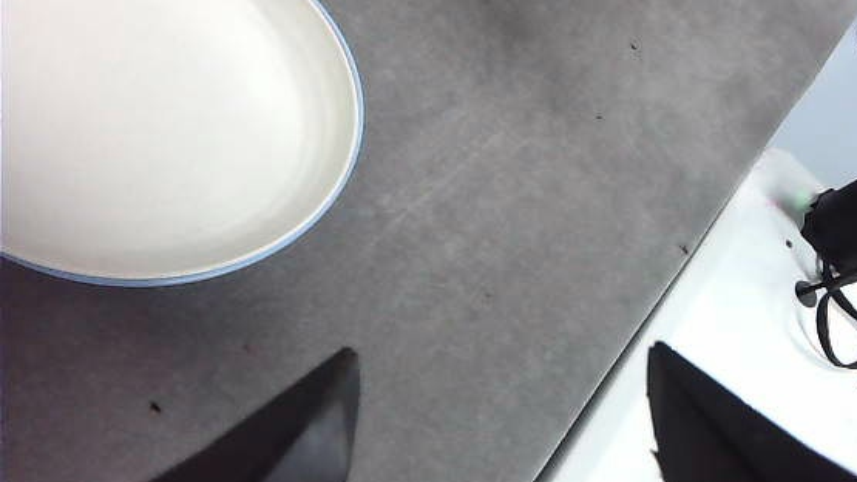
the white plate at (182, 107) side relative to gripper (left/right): left
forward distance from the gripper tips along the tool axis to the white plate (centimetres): 20
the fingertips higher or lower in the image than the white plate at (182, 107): lower
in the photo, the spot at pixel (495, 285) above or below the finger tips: above
